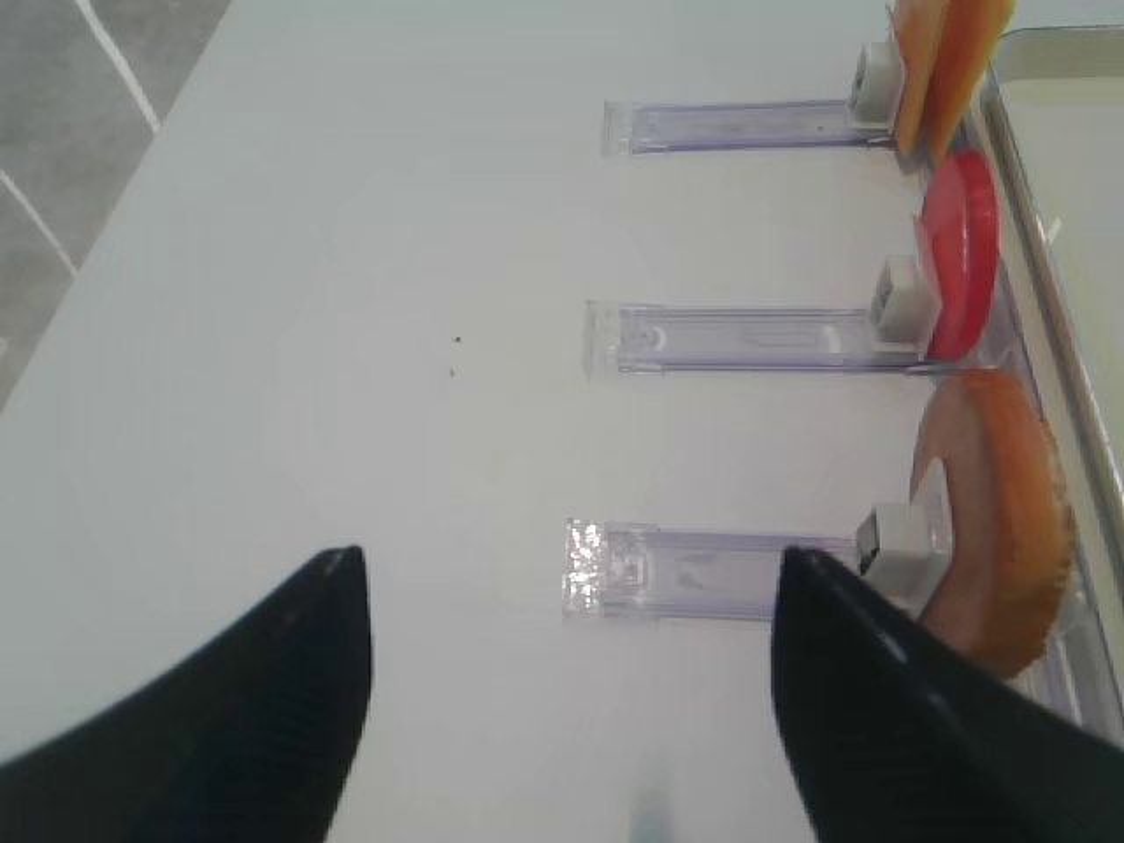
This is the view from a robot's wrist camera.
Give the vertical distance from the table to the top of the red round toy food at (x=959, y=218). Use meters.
0.080 m.
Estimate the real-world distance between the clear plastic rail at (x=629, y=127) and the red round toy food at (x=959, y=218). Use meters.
0.217 m.
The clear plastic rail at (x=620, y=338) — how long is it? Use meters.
0.131 m.
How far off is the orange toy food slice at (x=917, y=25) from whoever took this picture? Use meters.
0.408 m.
